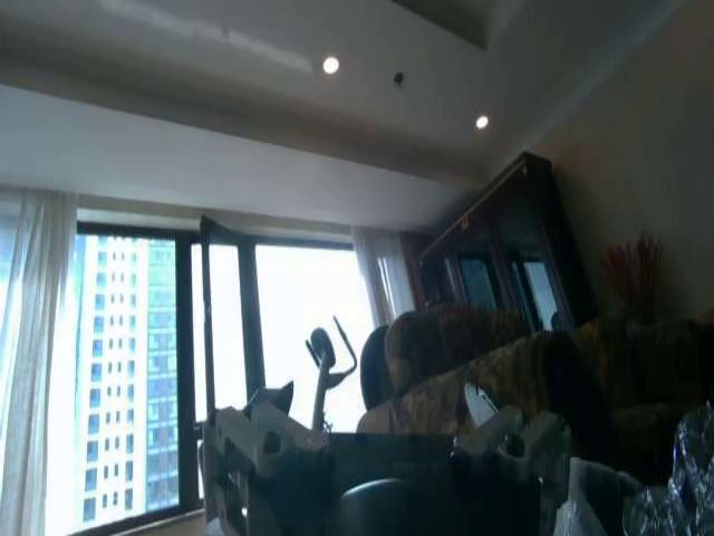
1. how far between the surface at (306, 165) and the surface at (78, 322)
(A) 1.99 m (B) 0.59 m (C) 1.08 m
(A)
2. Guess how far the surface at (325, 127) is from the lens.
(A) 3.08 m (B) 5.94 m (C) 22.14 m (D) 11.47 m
(A)
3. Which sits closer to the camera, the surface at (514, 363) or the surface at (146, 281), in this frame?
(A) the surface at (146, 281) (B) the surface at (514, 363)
(B)
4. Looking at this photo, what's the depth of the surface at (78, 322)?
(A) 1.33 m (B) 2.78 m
(B)
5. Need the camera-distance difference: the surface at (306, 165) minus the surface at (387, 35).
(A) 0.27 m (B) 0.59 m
(B)
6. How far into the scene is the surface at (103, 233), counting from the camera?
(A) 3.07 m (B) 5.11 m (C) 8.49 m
(A)
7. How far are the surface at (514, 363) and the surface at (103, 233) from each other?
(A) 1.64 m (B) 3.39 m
(B)
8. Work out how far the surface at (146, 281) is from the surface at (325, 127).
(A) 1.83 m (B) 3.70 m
(A)
